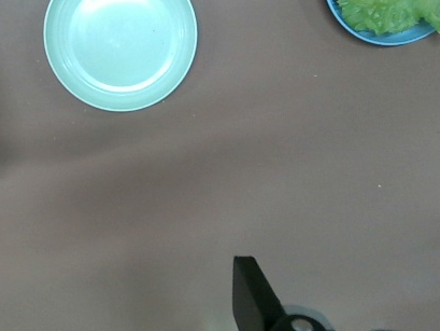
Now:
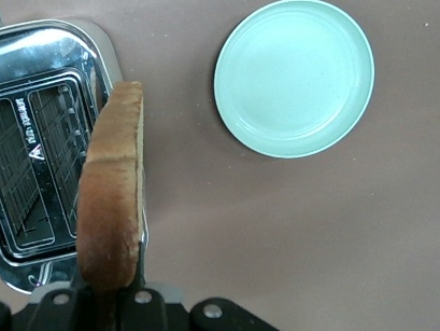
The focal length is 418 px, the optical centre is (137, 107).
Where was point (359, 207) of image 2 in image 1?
[202, 162]
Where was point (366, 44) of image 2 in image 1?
[187, 1]
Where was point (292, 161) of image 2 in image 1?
[128, 115]
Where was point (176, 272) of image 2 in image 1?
[31, 225]
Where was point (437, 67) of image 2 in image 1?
[265, 25]
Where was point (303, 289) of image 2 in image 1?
[155, 242]
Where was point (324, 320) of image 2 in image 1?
[177, 273]
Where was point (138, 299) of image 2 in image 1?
on the gripper
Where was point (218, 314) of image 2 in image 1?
on the gripper
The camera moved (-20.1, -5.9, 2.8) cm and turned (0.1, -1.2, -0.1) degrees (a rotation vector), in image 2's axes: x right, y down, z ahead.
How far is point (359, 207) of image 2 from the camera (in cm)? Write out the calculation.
Match in image 1: (202, 162)
Lens distortion: small
Corrected for the turn = (202, 162) rotated by (-0.1, 1.2, 0.1) degrees = (211, 163)
Parallax in x = 211 − 359 = -148 px
Pixels from centre = 211 − 137 = 74 px
Depth = (focal length × move right − pixels from centre × move ahead) / parallax = (418 × (-20.1) − 74 × 2.8) / (-148) = (-8401.8 − 207.2) / (-148) = -8609 / (-148) = 58.2 cm
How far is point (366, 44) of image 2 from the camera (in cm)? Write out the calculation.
Match in image 1: (187, 1)
Lens distortion: small
Corrected for the turn = (187, 1) rotated by (-0.1, 1.2, 0.1) degrees = (196, 2)
Parallax in x = 196 − 366 = -170 px
Pixels from centre = 196 − 137 = 59 px
Depth = (focal length × move right − pixels from centre × move ahead) / parallax = (418 × (-20.1) − 59 × 2.8) / (-170) = (-8401.8 − 165.2) / (-170) = -8567 / (-170) = 50.4 cm
